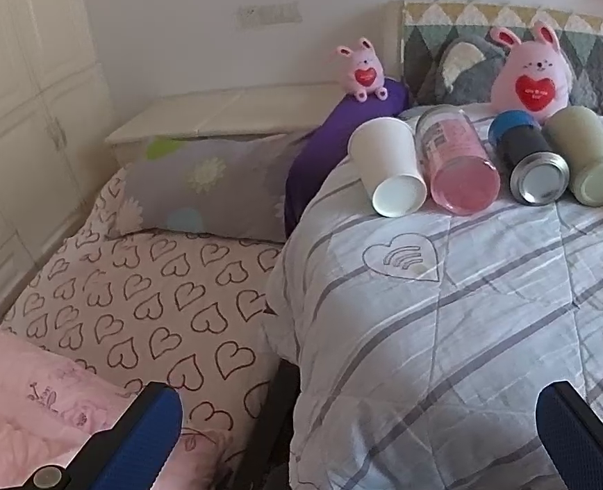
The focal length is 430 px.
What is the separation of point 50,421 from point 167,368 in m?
0.333

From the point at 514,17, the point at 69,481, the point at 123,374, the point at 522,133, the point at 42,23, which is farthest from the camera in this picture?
the point at 42,23

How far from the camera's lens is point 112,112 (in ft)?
6.175

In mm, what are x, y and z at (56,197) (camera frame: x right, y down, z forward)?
(-1090, -217, 1668)

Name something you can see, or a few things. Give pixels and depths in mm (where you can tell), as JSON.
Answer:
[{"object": "dark metal cup", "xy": [533, 163], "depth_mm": 352}, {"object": "green cup", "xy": [585, 156], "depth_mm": 345}, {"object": "pink clear cup", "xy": [456, 163]}, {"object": "white paper cup", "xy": [390, 170], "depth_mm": 370}, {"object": "heart-print mattress", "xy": [144, 306], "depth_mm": 1000}]

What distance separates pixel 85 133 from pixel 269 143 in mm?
1120

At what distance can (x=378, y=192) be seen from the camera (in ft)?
1.231

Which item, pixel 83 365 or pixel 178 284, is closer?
pixel 83 365

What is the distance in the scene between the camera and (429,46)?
1090 millimetres

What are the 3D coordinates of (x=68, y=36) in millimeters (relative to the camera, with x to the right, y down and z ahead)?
(-1065, -921, 1543)

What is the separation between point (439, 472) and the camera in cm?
26.3

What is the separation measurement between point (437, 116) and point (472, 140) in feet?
0.200

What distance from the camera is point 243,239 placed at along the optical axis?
1.127 meters

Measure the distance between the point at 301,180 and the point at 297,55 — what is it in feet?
2.808

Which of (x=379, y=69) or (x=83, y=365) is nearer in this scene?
(x=83, y=365)

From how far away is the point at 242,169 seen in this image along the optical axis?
1.126m

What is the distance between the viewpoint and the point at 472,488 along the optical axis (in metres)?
0.263

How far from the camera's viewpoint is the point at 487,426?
23.0 centimetres
